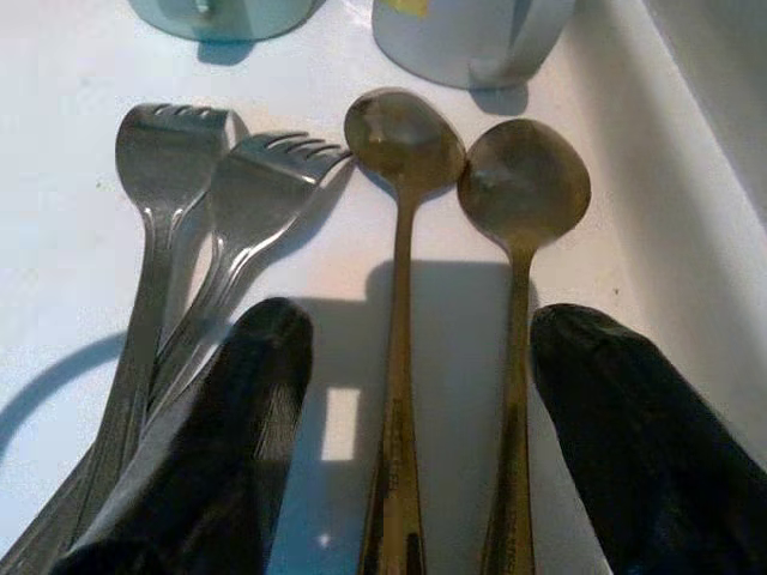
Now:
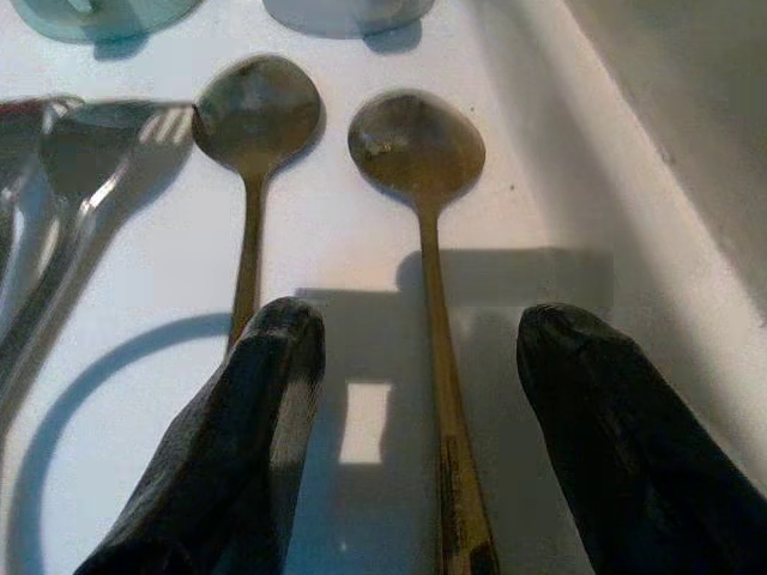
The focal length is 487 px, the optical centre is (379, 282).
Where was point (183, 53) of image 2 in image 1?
[292, 70]
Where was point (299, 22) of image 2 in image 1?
[412, 63]
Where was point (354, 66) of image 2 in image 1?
[460, 119]
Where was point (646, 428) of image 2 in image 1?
on the gripper
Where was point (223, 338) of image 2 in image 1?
hidden
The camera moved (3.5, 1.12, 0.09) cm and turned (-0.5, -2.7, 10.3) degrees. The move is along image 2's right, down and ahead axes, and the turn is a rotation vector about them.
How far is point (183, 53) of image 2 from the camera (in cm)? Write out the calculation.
Match in image 1: (292, 70)
Lens distortion: small
With the camera's turn undone = (292, 70) rotated by (0.5, 2.7, -10.3) degrees = (279, 84)
Shift in x = 279 - 183 = 96 px
Pixels from centre = 279 - 379 = -100 px
Depth = (focal length * move right - pixels from centre * move ahead) / shift = (487 * 3.5 - (-100) * 0.09) / 96 = (1704.5 - (-9)) / 96 = 1713.5 / 96 = 17.8 cm
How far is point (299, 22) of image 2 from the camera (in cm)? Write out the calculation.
Match in image 1: (412, 63)
Lens distortion: small
With the camera's turn undone = (412, 63) rotated by (0.5, 2.7, -10.3) degrees = (395, 53)
Shift in x = 395 - 299 = 96 px
Pixels from centre = 395 - 379 = 16 px
Depth = (focal length * move right - pixels from centre * move ahead) / shift = (487 * 3.5 - 16 * 0.09) / 96 = (1704.5 - 1.44) / 96 = 1703.06 / 96 = 17.7 cm
